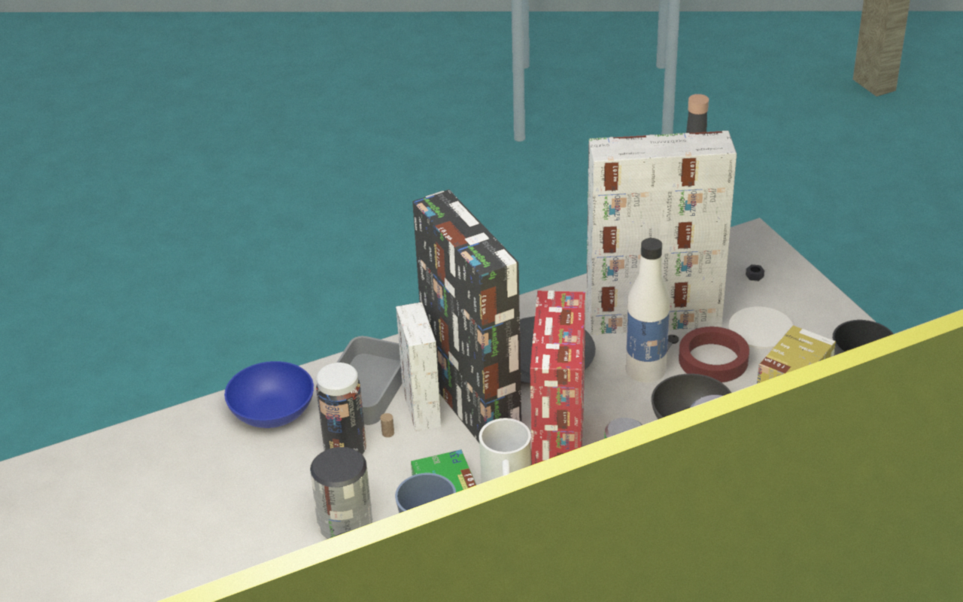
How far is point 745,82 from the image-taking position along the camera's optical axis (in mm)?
4181

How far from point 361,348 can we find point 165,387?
1044mm

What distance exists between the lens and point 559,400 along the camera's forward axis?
2.00 m

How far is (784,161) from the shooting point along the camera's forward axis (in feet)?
12.69

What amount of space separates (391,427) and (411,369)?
0.11 meters

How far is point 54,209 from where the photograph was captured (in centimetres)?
379.4

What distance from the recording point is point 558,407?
2.01 meters

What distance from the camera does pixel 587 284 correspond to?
237.4 centimetres

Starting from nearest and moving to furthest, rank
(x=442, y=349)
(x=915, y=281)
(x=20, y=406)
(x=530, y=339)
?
(x=442, y=349) < (x=530, y=339) < (x=20, y=406) < (x=915, y=281)

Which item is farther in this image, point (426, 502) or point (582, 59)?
point (582, 59)

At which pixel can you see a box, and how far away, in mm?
(667, 209), 2230 mm

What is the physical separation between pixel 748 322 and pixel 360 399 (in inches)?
25.25

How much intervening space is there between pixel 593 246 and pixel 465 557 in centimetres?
100.1

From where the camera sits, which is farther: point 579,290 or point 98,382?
point 98,382

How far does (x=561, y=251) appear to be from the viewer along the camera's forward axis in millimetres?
3593

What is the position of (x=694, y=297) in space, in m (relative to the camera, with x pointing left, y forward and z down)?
(-0.323, 2.333, -0.005)

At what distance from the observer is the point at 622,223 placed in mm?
2241

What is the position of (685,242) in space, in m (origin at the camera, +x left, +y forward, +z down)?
(-0.300, 2.268, -0.086)
